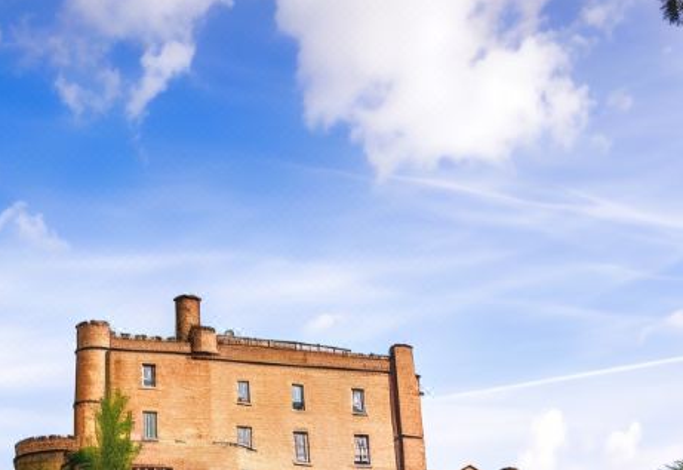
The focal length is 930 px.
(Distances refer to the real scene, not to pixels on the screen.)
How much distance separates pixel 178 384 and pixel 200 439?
371 cm

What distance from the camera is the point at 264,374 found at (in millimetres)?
61137

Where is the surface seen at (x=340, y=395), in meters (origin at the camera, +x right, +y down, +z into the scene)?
(-0.19, 10.94, 63.21)

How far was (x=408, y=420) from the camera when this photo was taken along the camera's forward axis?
6417cm

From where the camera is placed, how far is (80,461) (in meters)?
48.7

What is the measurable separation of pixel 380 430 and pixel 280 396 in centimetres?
746

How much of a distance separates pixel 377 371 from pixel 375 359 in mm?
848

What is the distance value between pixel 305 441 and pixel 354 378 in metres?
5.87

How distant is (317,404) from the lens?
62.2 metres

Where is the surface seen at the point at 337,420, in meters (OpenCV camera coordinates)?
(-0.38, 12.50, 62.32)

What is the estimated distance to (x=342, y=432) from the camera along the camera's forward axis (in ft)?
204

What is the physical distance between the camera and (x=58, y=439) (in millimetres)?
55042

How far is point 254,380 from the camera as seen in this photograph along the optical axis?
6058 centimetres

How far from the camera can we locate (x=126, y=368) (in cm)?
5591

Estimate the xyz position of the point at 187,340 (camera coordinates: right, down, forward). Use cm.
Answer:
(-1004, 685, 5926)

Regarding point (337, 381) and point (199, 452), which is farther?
point (337, 381)

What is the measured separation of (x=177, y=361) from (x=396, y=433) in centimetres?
1636

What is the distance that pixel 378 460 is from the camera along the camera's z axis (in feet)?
205

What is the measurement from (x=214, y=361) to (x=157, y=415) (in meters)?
5.62
